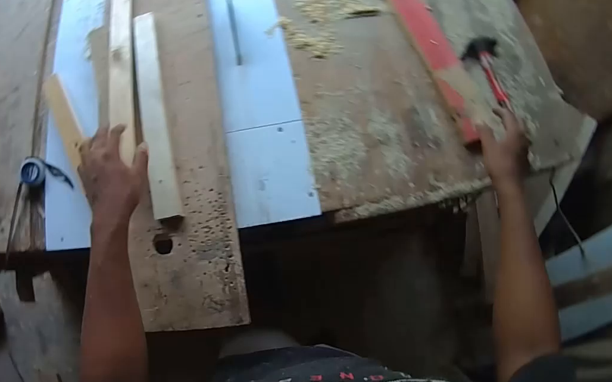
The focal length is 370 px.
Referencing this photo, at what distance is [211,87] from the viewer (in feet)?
1.968

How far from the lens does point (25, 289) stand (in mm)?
924

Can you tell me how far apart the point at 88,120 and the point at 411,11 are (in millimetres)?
665

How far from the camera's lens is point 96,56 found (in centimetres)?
57.2

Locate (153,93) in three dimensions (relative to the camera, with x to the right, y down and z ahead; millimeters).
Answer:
(-254, -162, 569)

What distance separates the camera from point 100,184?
406 mm

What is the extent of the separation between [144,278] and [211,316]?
120 mm

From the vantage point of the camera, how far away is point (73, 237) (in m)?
0.548

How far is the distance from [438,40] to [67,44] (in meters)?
0.769

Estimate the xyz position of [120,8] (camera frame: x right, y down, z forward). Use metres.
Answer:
(-0.354, -0.354, 0.593)

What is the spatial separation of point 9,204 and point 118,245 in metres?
0.369

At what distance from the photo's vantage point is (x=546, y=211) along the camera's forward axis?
1065 mm

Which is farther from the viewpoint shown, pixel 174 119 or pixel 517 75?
pixel 517 75

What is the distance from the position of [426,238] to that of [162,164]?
3.472 feet

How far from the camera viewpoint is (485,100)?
2.113 ft

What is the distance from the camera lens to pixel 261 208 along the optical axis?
57.7 centimetres

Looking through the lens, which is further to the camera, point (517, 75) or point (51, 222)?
point (517, 75)

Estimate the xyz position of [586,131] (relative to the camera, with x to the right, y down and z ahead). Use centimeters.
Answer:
(91.8, -14.9, 93.3)

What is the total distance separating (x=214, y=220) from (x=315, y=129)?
221 millimetres

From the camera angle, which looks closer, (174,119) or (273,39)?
(174,119)

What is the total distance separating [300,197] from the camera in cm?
58.1
